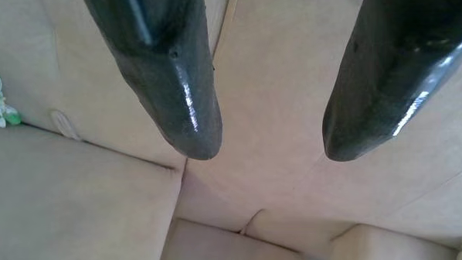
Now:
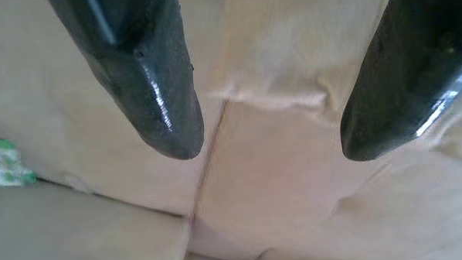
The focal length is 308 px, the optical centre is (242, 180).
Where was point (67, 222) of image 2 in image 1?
[54, 169]
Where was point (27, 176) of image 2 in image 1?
[11, 117]
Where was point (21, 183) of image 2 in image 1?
[4, 124]
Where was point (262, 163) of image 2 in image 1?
[259, 89]
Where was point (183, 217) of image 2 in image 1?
[174, 169]
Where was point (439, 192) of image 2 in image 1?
[434, 116]
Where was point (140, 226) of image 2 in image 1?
[130, 175]
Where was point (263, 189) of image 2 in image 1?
[258, 126]
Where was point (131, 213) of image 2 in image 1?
[121, 162]
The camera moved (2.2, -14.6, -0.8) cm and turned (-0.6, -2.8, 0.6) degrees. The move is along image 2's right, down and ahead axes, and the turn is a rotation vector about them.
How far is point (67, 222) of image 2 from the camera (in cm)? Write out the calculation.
Same point in image 1: (54, 169)
Lens distortion: small
With the camera's turn undone = (54, 169) rotated by (0.6, 2.8, -0.6) degrees = (74, 168)
Parallax in y = 168 - 222 = -54 px
Pixels from centre = 168 - 180 = -12 px
Depth = (focal length · move down - pixels from centre · move ahead) / parallax = (308 · (-14.6) - (-12) · (-0.8)) / (-54) = (-4496.8 - 9.6) / (-54) = -4506.4 / (-54) = 83.5 cm
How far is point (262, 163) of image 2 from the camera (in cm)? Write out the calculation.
Same point in image 1: (259, 89)
Lens distortion: small
With the camera's turn undone = (259, 89) rotated by (0.6, 2.8, -0.6) degrees = (273, 85)
Parallax in y = 85 - 163 = -78 px
Pixels from centre = 85 - 180 = -95 px
Depth = (focal length · move down - pixels from centre · move ahead) / parallax = (308 · (-14.6) - (-95) · (-0.8)) / (-78) = (-4496.8 - 76) / (-78) = -4572.8 / (-78) = 58.6 cm
